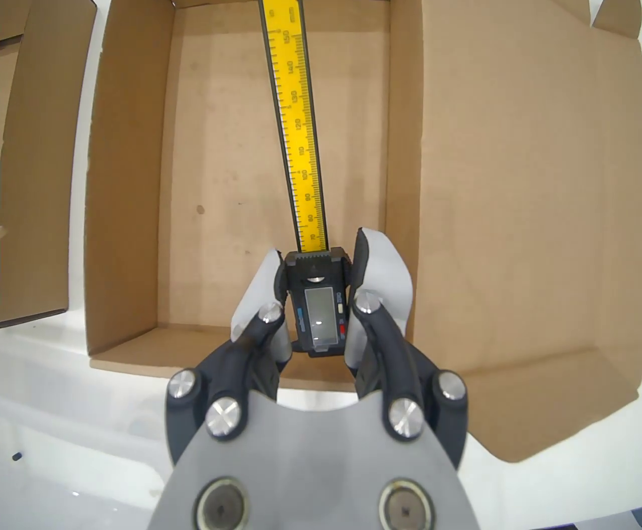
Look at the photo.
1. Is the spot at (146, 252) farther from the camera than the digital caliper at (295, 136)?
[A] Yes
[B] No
A
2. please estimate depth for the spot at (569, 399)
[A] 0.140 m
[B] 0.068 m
A
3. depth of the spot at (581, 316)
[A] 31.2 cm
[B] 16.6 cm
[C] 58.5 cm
B
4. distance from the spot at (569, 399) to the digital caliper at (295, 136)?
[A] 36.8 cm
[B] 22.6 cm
B
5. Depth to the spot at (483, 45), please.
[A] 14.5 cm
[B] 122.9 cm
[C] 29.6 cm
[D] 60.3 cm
A
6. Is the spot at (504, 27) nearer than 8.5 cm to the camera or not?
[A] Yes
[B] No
B
